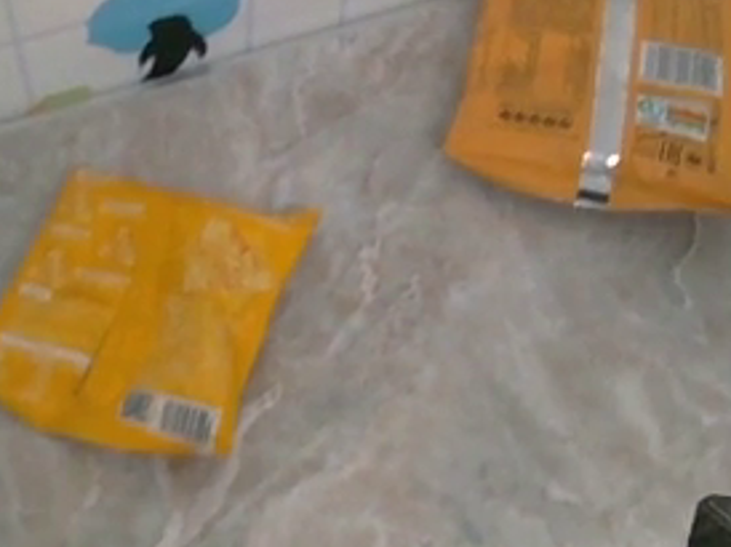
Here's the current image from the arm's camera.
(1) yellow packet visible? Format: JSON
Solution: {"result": true}
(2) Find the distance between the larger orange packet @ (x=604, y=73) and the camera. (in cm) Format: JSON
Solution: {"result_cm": 56.2}
